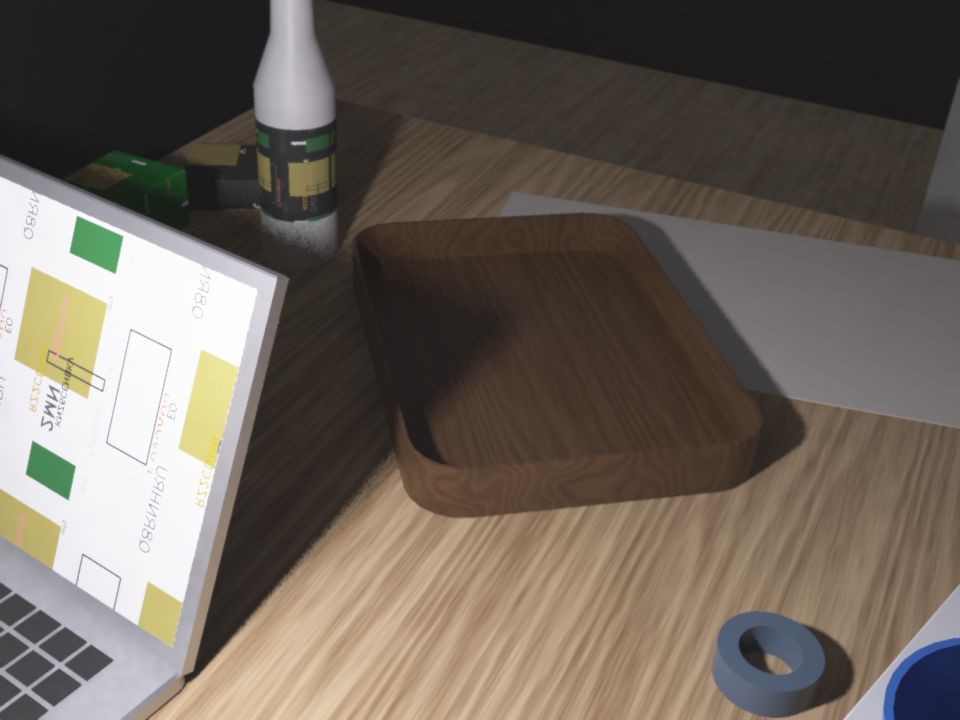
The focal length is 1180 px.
Query: distance camera the spot at pixel (2, 179)
Result: It's about 23.8 in away.
Query: What margin of depth does the spot at pixel (658, 376) have over the spot at pixel (217, 441)?
Result: About 10.7 in.
Query: i need the depth for the tray at pixel (544, 367)
Result: Estimated at 32.2 in.
Query: Tell me how far it is between the tray at pixel (544, 367) and the spot at pixel (217, 441).
Result: Around 12.7 in.
Query: Find the distance between the spot at pixel (286, 218) and the camera.
Result: Around 35.4 in.
